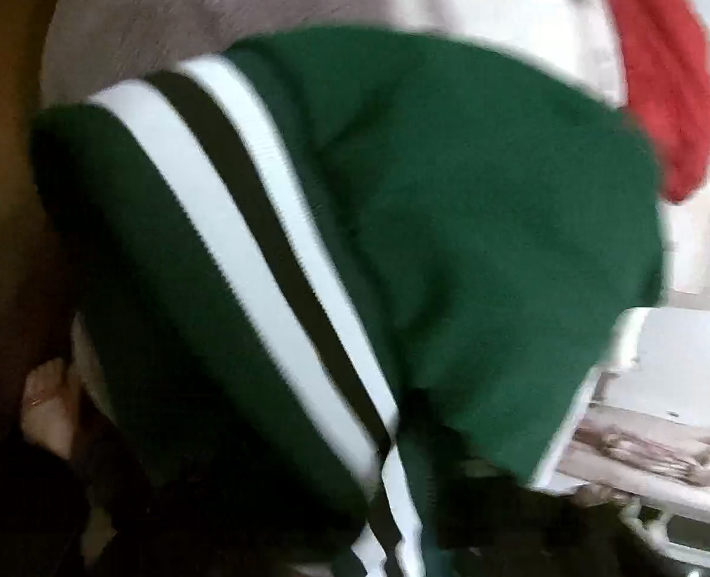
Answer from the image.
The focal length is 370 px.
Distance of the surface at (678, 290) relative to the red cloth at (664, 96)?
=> 1.1 meters
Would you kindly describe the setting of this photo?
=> It looks like an indoor room with fabric items lying on a light-coloured surface.
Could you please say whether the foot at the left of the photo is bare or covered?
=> Bare
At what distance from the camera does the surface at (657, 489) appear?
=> 1.1 meters
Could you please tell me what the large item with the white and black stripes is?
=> It is a dark green piece of fabric that looks like a garment.
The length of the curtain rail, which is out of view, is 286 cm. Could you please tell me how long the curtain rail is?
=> The curtain rail is 286 cm long.
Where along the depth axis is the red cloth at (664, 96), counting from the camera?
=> 0.7 meters
